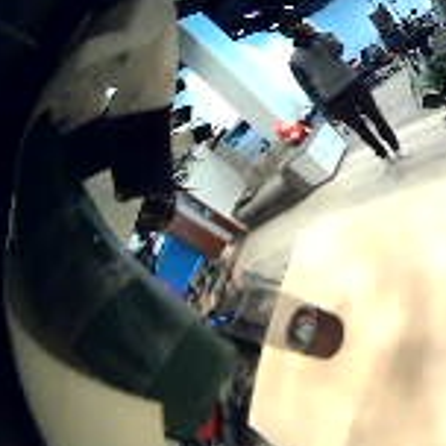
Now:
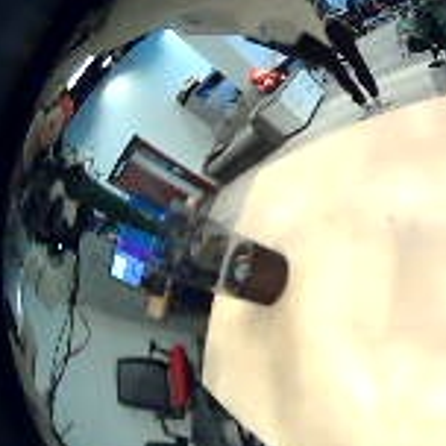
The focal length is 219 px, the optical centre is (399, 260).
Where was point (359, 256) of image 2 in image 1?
[403, 319]
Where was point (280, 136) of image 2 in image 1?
[308, 186]
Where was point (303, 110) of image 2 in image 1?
[328, 162]
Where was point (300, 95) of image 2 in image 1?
[325, 147]
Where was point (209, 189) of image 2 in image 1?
[239, 232]
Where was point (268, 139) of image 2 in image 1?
[296, 188]
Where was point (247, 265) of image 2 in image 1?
[311, 327]
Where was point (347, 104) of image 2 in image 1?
[370, 157]
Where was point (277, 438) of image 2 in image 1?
out of view
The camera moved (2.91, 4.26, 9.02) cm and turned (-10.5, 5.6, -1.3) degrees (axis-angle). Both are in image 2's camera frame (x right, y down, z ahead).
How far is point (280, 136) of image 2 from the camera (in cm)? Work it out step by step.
Match in image 1: (308, 186)
Lens distortion: too large to triangulate
Depth by eye ≈ 237.4 cm
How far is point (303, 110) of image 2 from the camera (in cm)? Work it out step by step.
Match in image 1: (328, 162)
Lens distortion: too large to triangulate
Depth by eye ≈ 221.8 cm
